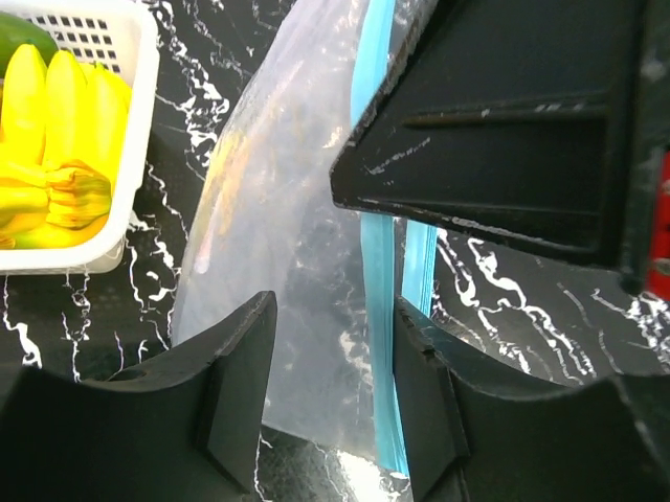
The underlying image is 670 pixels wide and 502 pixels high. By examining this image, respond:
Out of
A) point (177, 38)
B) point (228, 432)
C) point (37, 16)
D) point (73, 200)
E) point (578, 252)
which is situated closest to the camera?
point (578, 252)

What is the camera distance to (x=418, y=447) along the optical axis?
0.096 m

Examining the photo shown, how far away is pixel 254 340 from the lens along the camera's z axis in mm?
113

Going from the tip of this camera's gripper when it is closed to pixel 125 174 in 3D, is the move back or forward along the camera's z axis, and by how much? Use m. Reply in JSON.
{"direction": "forward", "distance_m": 0.145}

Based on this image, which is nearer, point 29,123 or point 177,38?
point 29,123

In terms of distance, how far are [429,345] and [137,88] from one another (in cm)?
33.5

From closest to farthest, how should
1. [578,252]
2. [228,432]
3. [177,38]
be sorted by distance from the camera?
[578,252]
[228,432]
[177,38]

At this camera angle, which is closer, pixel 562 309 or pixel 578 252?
pixel 578 252

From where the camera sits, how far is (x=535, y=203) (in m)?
0.078

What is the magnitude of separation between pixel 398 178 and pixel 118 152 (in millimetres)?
309

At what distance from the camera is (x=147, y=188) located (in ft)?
1.337

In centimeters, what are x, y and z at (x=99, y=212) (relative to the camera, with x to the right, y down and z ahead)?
(-18.9, -3.4, 32.3)

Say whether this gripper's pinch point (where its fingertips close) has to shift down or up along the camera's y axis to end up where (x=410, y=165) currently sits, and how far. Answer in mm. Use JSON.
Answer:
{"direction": "up", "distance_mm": 41}

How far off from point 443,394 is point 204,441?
0.044 meters

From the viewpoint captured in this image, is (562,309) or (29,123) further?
(562,309)

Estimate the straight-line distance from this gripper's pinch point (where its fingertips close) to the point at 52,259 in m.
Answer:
0.210

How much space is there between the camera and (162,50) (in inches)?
19.35

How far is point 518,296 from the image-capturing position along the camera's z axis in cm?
41.4

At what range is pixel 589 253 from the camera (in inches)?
2.59

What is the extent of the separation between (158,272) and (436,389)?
0.346 meters

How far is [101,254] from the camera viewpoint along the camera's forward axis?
267mm

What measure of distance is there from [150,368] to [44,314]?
0.340m

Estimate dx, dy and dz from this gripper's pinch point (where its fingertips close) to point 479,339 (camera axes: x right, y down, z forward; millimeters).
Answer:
(139, 62, 239)

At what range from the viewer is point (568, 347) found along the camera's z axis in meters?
0.397

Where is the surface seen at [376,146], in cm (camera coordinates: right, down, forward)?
(1.0, -2.8, 10.7)

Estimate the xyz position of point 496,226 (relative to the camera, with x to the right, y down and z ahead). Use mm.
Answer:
(33, -6, 84)
